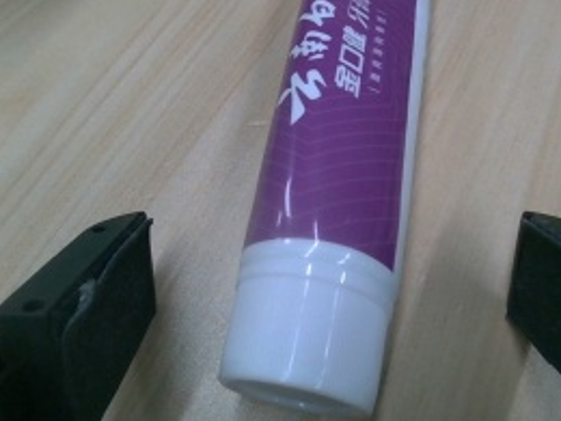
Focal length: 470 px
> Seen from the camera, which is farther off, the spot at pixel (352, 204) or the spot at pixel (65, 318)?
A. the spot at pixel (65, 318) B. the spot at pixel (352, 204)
B
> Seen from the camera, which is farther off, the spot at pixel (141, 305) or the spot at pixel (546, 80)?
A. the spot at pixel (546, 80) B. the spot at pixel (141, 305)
A
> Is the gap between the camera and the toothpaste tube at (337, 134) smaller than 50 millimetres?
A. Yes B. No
B
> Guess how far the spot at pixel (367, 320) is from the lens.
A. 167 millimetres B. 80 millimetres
B
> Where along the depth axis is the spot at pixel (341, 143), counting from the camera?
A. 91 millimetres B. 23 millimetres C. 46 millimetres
A
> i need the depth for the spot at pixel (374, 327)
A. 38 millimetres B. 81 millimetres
B
